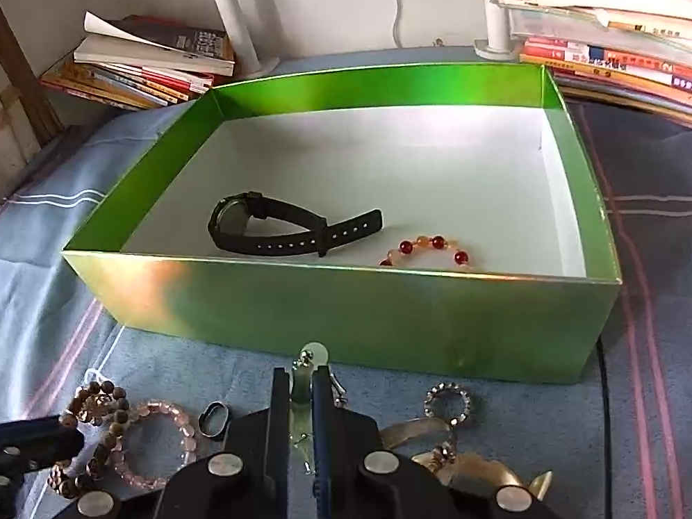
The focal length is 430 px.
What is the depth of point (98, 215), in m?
0.247
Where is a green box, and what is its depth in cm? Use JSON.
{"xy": [476, 151], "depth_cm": 30.2}
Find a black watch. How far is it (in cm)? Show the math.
Pixel: (230, 235)
Opposite edges: (211, 217), (359, 239)
Size in the image = √((359 - 211)² + (239 - 217)²) = 150 px
True size ≈ 9.9 cm
Distance from the camera = focal length × true size / size in the image = 430 × 9.9 / 150 = 28.4 cm
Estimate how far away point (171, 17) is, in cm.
58.7
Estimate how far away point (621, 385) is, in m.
0.158
